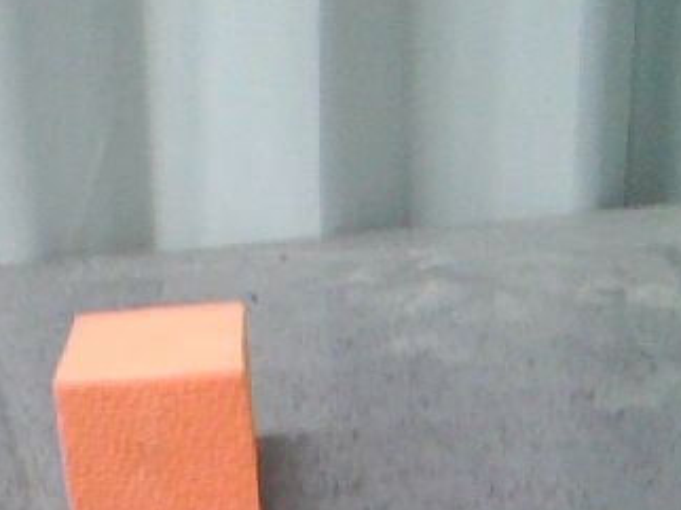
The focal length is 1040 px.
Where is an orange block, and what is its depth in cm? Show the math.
Pixel: (155, 379)
Edges: (60, 436), (252, 422)
Size in pixels = √((252 − 60)² + (436 − 422)²) = 193 px
Real size ≈ 5.9 cm
Depth = focal length × real size / size in pixels = 1040 × 5.9 / 193 = 31.8 cm
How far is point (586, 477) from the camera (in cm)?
35.3
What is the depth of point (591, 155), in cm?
65.1
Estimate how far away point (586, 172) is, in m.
0.65
